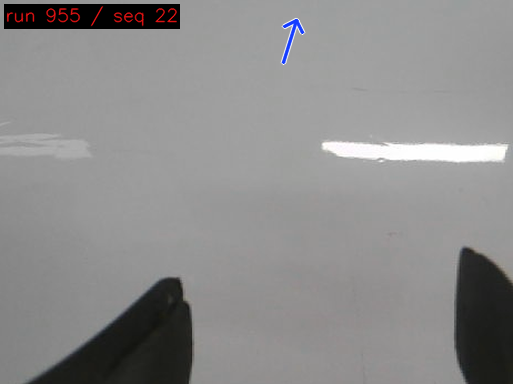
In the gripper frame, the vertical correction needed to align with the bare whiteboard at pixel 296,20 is 3.0 centimetres up.
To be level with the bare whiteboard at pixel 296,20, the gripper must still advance 29.7 centimetres.
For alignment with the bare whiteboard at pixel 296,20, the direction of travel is left.
